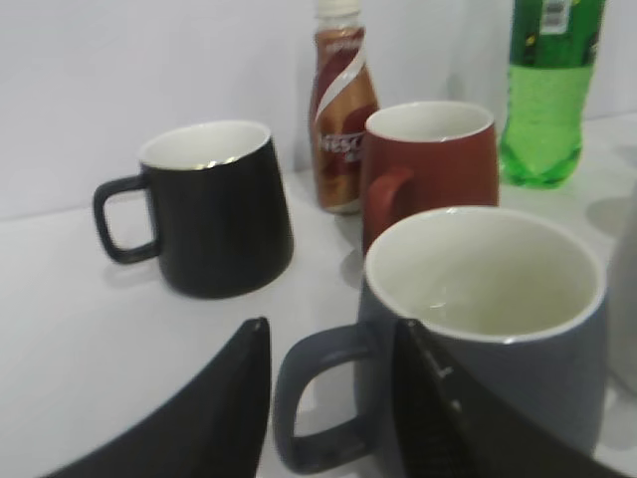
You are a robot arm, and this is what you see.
Q1. from the fingertips, is the bottle located at 555,32 under 7 in away
Answer in JSON.
A1. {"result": false}

Q2. What is the projected distance from the fingertips to the cup located at 209,176 along the approach direction in inches? Answer in JSON.
A2. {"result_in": 6.2}

Q3. Which way to the cup located at 209,176 from the tool tip, left or right? Answer in JSON.
A3. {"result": "left"}

